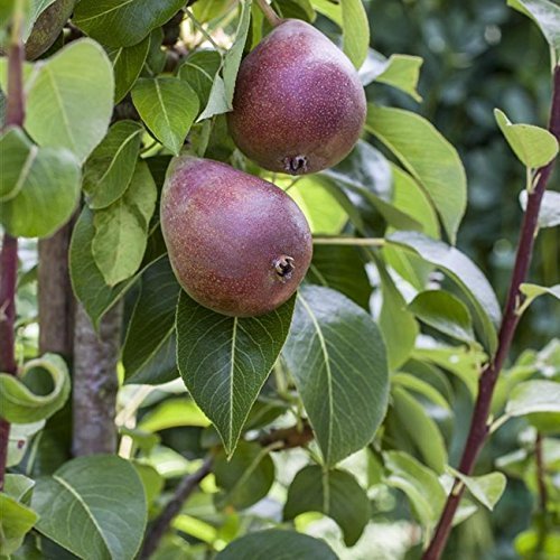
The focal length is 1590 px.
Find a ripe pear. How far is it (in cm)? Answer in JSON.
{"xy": [232, 238], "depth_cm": 67.2}
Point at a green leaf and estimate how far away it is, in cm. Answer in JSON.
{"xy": [338, 371], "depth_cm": 80.7}
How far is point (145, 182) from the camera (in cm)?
75.8
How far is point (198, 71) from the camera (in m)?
0.740
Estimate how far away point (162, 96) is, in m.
0.725
